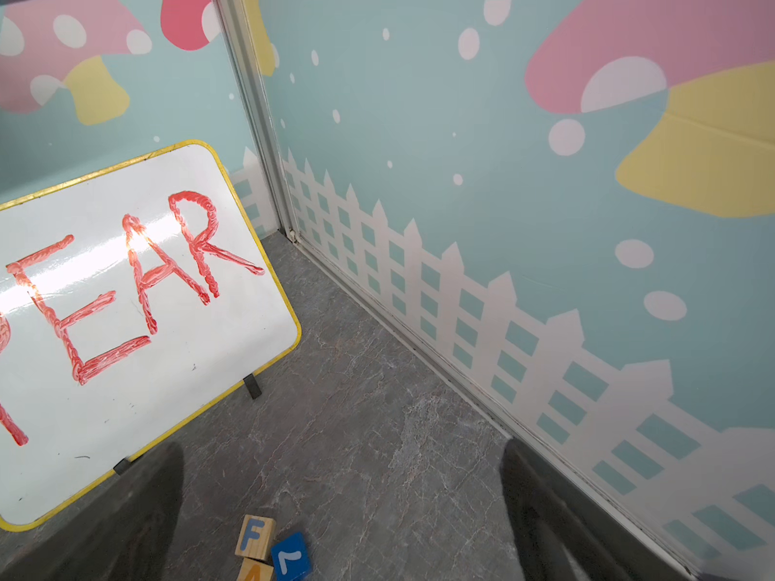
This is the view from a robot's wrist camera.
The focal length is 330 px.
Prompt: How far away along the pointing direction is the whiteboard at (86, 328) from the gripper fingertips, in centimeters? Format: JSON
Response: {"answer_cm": 22.9}

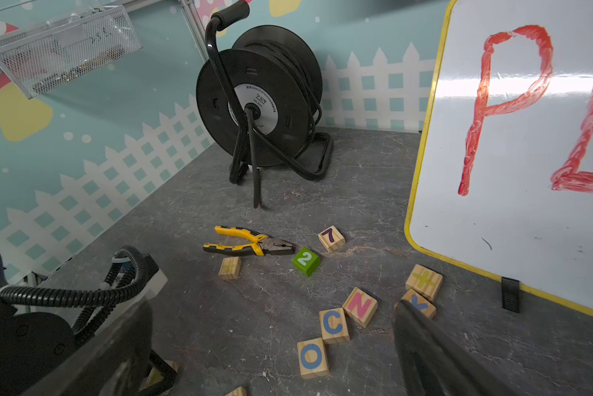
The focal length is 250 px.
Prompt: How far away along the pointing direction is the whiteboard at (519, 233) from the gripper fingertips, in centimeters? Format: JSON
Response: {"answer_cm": 14.0}

